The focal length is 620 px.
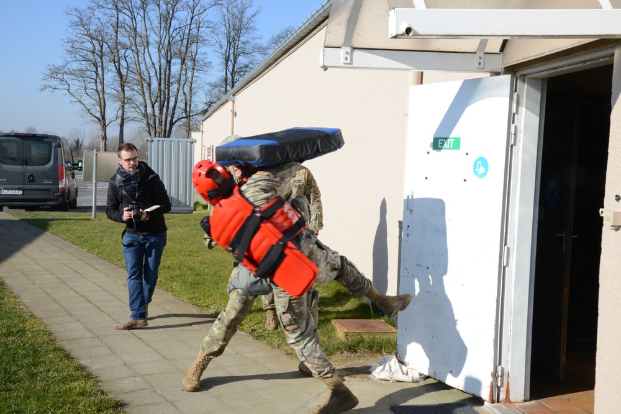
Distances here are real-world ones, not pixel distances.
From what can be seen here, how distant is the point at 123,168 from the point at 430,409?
11.3 feet

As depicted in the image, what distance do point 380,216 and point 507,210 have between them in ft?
10.3

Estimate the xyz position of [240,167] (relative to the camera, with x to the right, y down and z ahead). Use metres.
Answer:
(-0.45, -0.25, 3.93)

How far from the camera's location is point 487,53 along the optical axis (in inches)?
171

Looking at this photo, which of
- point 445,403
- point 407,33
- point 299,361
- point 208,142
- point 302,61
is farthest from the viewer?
point 208,142

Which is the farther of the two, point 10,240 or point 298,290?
point 10,240

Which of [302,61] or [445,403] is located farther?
[302,61]

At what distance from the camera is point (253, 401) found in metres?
4.25

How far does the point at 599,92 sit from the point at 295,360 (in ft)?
12.1

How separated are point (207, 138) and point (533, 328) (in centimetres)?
1880

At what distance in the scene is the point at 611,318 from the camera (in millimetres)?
3322

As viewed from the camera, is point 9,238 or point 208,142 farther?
point 208,142

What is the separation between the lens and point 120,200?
5.87 meters

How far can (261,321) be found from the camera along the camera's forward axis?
6402mm

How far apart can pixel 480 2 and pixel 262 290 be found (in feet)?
7.68

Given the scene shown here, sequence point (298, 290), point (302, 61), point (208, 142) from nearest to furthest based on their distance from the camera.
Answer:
point (298, 290), point (302, 61), point (208, 142)

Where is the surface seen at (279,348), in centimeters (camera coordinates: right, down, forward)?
(-27, 126, 554)

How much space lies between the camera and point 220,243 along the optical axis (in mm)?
3686

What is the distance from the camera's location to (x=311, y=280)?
369 centimetres

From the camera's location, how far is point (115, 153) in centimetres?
1631

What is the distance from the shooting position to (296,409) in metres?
4.16

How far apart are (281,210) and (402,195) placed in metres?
3.18

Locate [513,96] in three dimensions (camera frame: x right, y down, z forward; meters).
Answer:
(1.35, -0.74, 4.13)
